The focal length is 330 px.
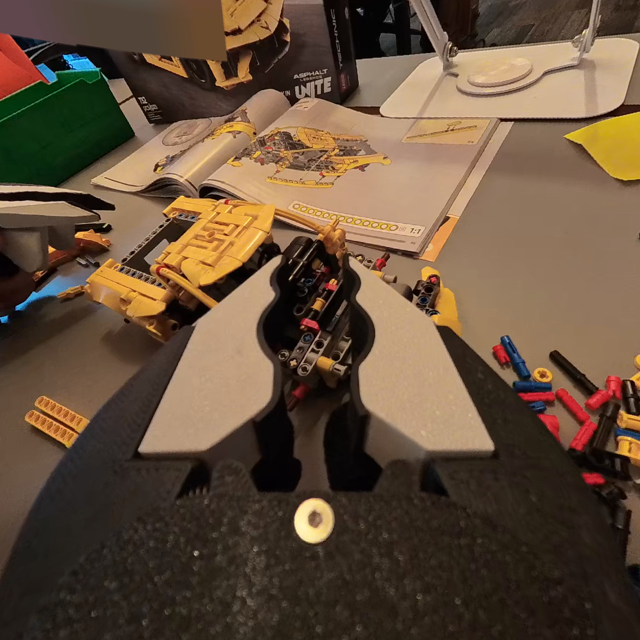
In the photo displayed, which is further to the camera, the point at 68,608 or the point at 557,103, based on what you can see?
the point at 557,103

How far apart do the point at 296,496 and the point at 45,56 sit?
4.325 feet

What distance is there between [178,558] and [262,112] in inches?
17.76

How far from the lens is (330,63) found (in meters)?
0.376

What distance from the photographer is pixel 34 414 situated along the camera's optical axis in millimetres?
231

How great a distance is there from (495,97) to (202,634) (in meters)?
0.434

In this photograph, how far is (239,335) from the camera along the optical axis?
3.60 inches

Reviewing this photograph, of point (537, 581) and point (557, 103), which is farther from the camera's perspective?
point (557, 103)

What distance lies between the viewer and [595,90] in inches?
11.09

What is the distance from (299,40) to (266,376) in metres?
0.456

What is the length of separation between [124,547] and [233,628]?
19 mm

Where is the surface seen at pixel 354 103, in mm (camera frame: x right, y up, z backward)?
(44, 286, -408)

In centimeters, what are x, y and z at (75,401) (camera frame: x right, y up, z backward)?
(-17.5, -5.6, -24.0)

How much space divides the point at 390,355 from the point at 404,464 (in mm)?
29

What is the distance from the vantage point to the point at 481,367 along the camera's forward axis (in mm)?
82

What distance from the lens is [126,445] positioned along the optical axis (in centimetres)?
6.6

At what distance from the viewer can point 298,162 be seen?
1.068 feet

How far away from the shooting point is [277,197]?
0.302 metres

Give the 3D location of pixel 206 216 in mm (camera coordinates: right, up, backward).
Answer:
(-75, 69, -210)

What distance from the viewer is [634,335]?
16.5 centimetres
